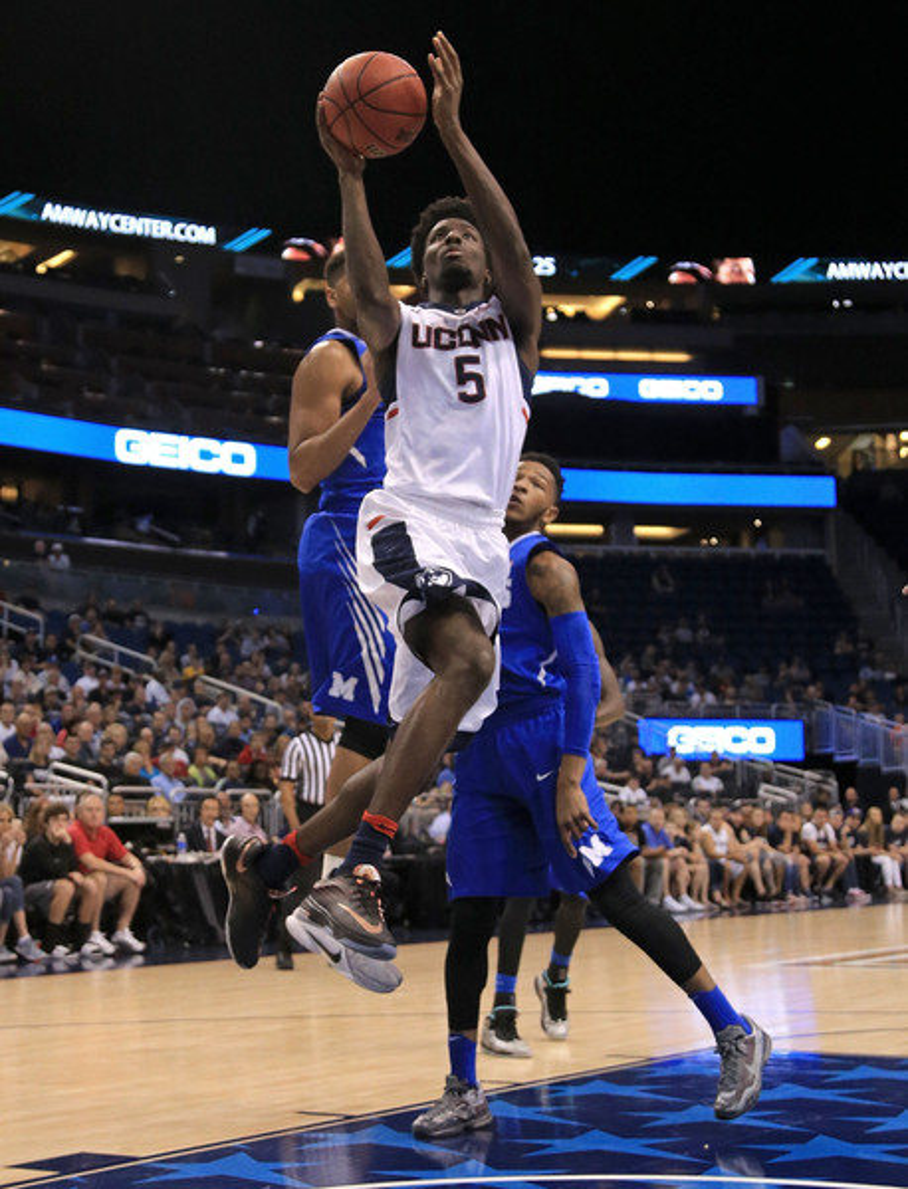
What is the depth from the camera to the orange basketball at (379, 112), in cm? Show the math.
Edges: (318, 104), (428, 104)
Actual span parallel to the image plane ~ 29.8 cm
Span in pixels = 428 - 318 = 110 px
Focal length ~ 1580 px
Distance = focal length * actual span / span in pixels = 1580 * 29.8 / 110 = 428.0 cm
